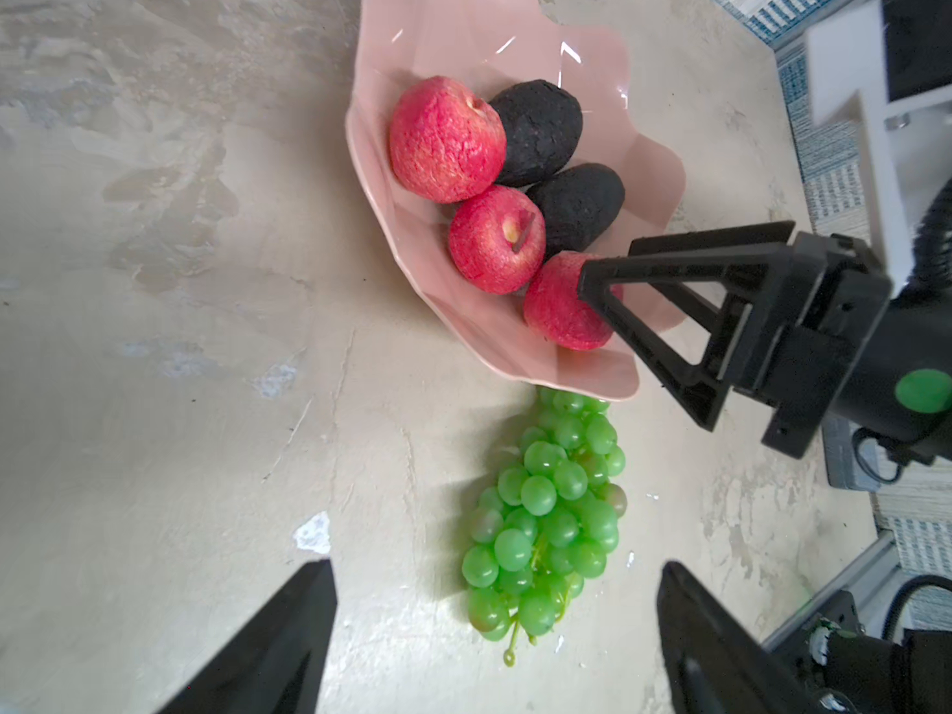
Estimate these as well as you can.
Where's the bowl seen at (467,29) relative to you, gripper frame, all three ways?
Left: 0.012 metres, up: 0.126 metres, forward: 0.255 metres.
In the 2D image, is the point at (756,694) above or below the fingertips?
Below.
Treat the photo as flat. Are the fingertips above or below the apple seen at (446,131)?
Below.
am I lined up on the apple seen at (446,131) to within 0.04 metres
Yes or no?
No.
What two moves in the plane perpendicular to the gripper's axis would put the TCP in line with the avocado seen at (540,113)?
Right: 0.031 metres, up: 0.084 metres.
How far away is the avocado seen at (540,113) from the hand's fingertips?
0.238 metres.
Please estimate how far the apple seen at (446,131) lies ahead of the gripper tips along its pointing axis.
0.154 metres.
